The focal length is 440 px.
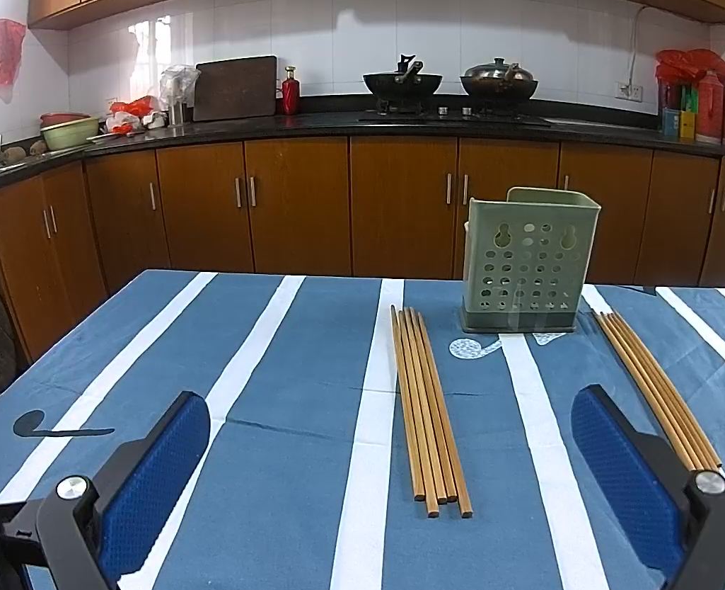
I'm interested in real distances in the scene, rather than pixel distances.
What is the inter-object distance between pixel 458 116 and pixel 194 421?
1.65 meters

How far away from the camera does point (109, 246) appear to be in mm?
1671

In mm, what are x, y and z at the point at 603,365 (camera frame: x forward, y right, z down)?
(382, 237, 73)

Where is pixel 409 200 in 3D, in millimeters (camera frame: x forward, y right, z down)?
(1516, 167, -333)

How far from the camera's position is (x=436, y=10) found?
168.3cm

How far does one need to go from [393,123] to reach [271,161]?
45.3 cm

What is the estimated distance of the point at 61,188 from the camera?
1.39 meters

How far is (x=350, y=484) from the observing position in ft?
0.91

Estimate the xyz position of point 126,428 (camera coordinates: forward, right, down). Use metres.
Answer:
(0.315, -0.197, 0.113)

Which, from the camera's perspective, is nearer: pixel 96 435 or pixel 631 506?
pixel 631 506

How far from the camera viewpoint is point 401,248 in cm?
159.5

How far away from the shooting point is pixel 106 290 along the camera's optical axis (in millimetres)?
1756

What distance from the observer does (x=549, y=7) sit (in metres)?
1.61

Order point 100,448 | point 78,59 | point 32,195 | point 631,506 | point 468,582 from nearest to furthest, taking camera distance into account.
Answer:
point 631,506
point 468,582
point 100,448
point 32,195
point 78,59

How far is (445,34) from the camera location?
1.73 m

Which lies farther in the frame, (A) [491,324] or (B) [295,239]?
(B) [295,239]

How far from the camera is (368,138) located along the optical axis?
1428 mm

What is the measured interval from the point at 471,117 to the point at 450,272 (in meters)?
0.59

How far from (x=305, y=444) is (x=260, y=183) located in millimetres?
1348

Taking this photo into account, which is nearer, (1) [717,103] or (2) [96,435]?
(2) [96,435]

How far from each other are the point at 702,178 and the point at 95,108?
304.6cm

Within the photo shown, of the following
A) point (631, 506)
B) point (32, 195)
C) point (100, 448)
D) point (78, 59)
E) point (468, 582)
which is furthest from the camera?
point (78, 59)

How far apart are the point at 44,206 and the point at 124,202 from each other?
36.2 centimetres
